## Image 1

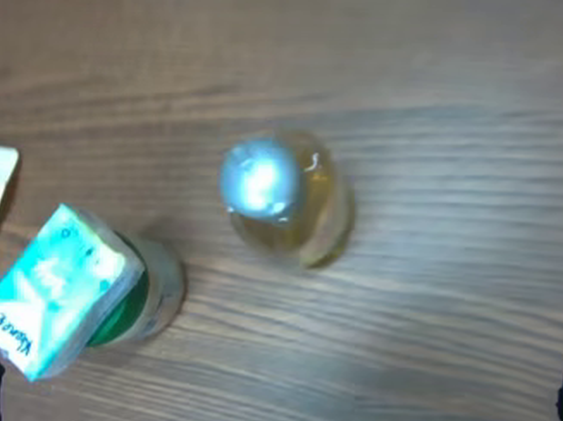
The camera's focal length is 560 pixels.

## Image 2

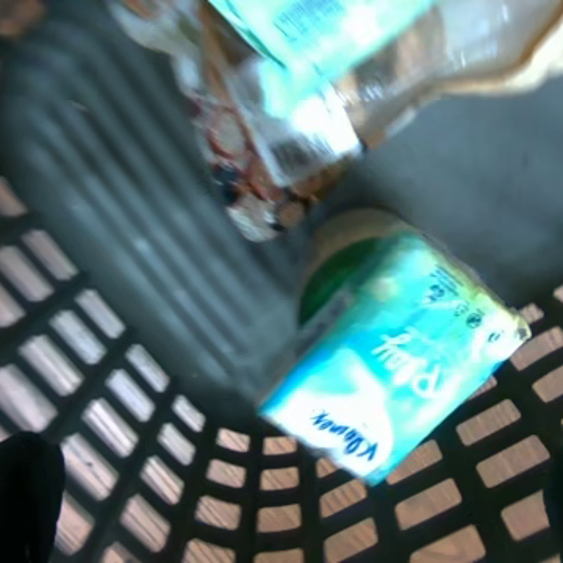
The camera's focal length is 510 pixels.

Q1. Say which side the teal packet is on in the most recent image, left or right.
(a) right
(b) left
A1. a

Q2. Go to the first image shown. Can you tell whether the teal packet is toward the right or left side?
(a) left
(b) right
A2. a

